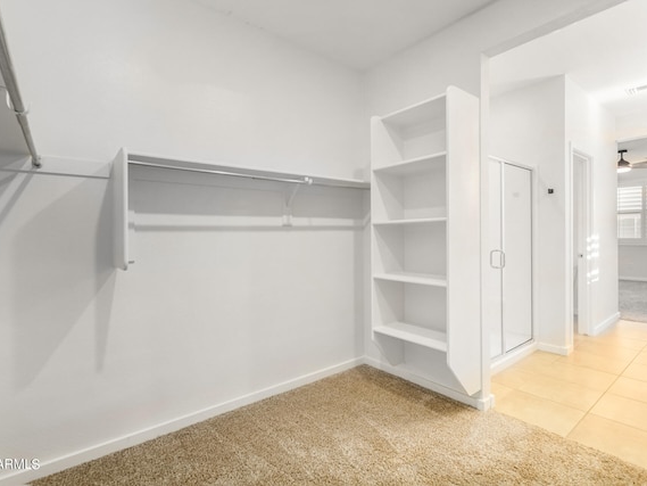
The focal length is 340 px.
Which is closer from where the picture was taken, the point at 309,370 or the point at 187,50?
the point at 187,50

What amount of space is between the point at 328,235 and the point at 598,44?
2.68 meters

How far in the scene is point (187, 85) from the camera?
209 cm

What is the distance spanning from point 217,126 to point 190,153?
26cm

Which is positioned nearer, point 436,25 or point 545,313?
point 436,25

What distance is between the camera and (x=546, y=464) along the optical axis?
1702mm

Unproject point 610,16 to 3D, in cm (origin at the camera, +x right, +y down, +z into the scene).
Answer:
(202, -160, 243)

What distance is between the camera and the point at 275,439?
76.5 inches

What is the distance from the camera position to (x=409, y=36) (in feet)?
8.25

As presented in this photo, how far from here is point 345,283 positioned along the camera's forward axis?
2.91 metres

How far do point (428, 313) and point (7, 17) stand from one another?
292 centimetres

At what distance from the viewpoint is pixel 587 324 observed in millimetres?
3933

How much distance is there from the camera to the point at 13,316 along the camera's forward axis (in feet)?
5.29

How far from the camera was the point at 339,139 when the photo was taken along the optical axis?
9.39 feet

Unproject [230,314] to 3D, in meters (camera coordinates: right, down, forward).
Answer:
(-0.61, 0.47, 2.27)

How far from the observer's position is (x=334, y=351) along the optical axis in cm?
284

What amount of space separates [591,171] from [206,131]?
4128 mm

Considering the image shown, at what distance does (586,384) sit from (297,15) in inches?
135

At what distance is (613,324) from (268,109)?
16.0ft

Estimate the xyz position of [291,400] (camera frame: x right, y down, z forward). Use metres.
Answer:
(-0.22, 1.09, 2.40)

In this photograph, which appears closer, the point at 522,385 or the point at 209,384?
the point at 209,384

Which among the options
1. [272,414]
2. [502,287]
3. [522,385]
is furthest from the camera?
[502,287]

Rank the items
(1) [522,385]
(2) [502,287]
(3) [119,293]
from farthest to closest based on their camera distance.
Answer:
(2) [502,287] > (1) [522,385] > (3) [119,293]
